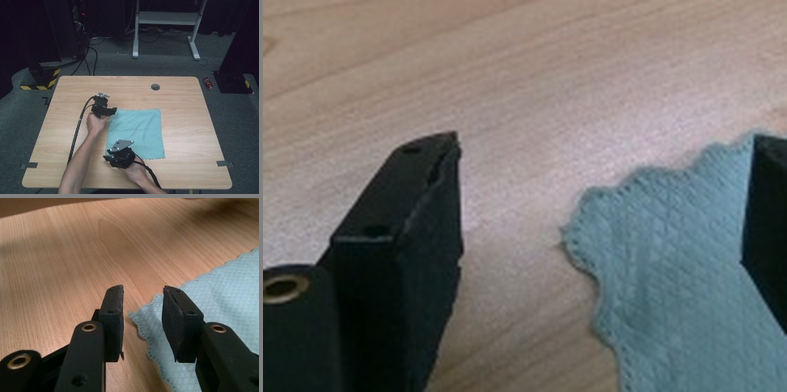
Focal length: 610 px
Nearer to camera: the surface at column 735, row 37, or the surface at column 585, row 287? Answer in JSON.
Answer:
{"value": "surface at column 585, row 287"}
distance from camera to the surface at column 520, row 76? Give it in cm. Answer in JSON.
Answer:
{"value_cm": 13.5}
Along the viewing direction, how far away is the cloth at pixel column 679, row 301? Give it in cm. Answer in JSON.
Answer:
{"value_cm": 11.8}
What's the camera depth reading for the surface at column 392, row 379? Give it in cm. Answer in JSON.
Answer:
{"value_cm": 7.5}
If you measured straight from the surface at column 735, row 37 to the cloth at pixel column 679, row 301 with a ruler, what would you get? Give it in cm. Answer in JSON.
Answer:
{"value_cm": 6.7}
Range to the surface at column 504, row 162? Give it in cm. Answer in JSON.
Answer:
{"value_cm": 12.7}
How far away does the surface at column 348, row 137 sit from the point where this was shot? Give it in cm. Answer in JSON.
Answer:
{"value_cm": 12.7}
